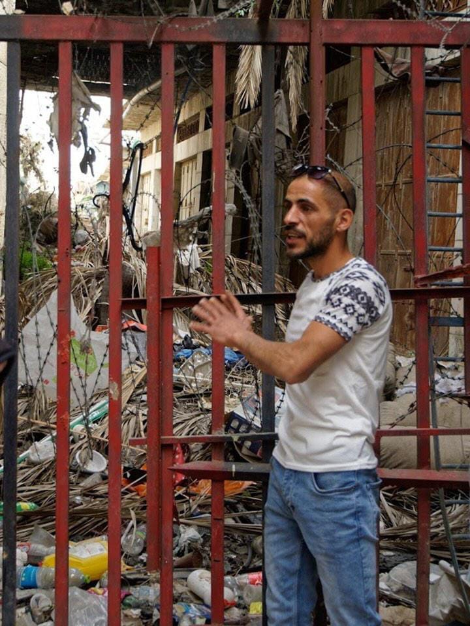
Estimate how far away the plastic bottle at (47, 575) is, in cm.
419.1
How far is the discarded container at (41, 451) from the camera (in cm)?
627.0
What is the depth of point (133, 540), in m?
4.75
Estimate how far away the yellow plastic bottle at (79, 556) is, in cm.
428.5
